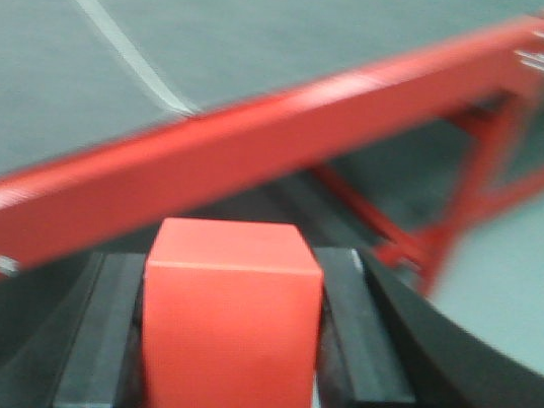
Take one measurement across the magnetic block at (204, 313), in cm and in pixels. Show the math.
Physical span ≈ 3.3 cm
Edge pixels: (143, 313), (319, 313)
Span in the image = 319 - 143 = 176 px
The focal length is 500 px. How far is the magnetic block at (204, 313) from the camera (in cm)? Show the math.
Depth = focal length × physical span / span in the image = 500 × 3.3 / 176 = 9.4 cm
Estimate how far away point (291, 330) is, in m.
0.096
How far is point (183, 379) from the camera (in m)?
0.094
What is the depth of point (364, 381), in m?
0.079
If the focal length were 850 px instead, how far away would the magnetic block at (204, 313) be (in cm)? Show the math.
Depth = focal length × physical span / span in the image = 850 × 3.3 / 176 = 15.9 cm
